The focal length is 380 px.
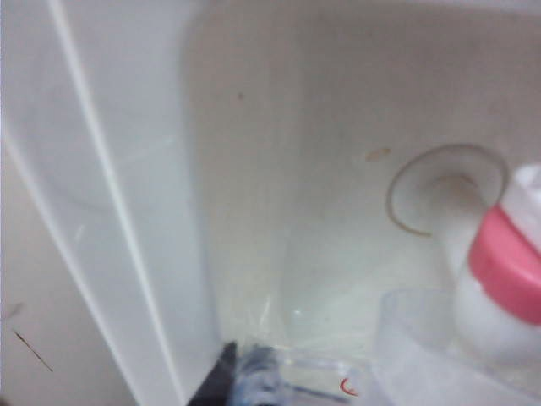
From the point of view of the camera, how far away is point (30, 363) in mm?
202

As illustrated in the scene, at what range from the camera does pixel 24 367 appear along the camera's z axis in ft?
0.661
